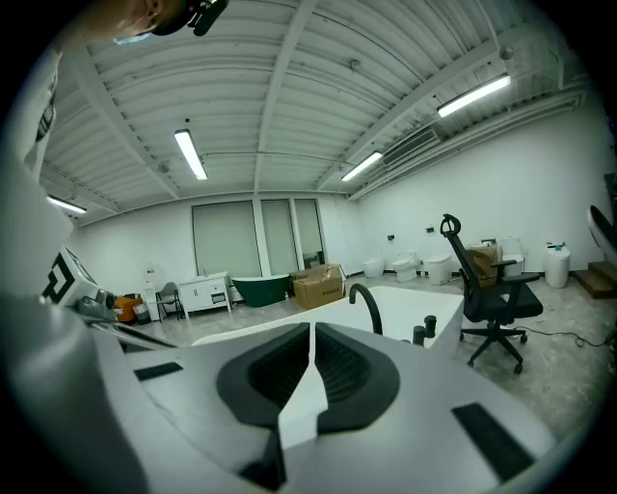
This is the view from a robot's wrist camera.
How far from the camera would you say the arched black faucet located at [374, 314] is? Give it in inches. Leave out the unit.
13.2

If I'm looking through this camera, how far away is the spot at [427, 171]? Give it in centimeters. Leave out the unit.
245.2

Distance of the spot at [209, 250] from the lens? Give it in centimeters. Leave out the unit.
300.2

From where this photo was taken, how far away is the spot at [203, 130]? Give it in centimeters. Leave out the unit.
143.8

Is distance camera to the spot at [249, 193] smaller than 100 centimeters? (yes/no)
no

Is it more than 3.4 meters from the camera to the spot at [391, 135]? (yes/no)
no

